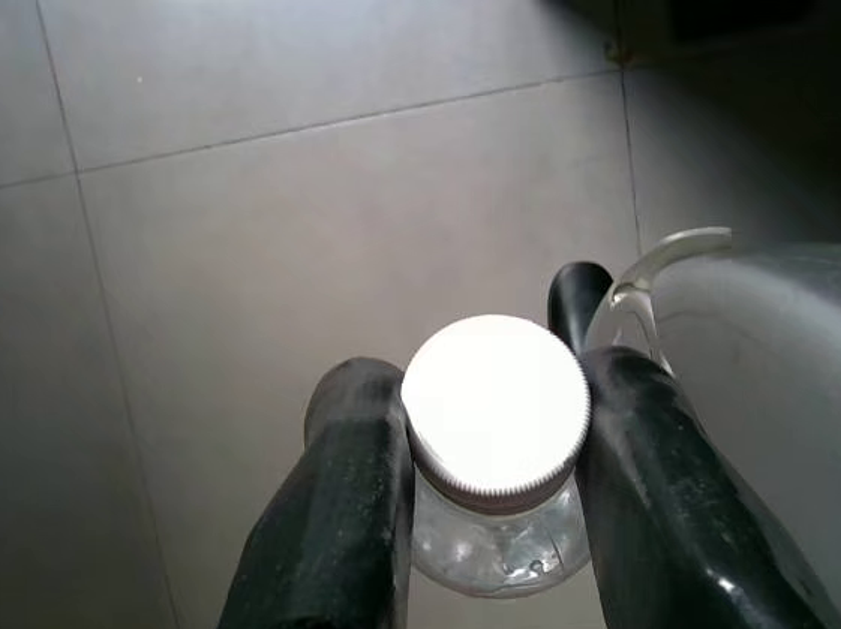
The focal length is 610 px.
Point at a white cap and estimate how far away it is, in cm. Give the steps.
Position in the image: (495, 396)
Edge pixels: (480, 316), (517, 510)
Size in the image = √((517 - 480)² + (510 - 316)²) = 197 px
Real size ≈ 2.9 cm
Depth = focal length · real size / size in the image = 610 · 2.9 / 197 = 9.0 cm
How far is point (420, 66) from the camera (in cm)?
60.0
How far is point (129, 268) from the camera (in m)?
0.68
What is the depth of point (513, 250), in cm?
61.7
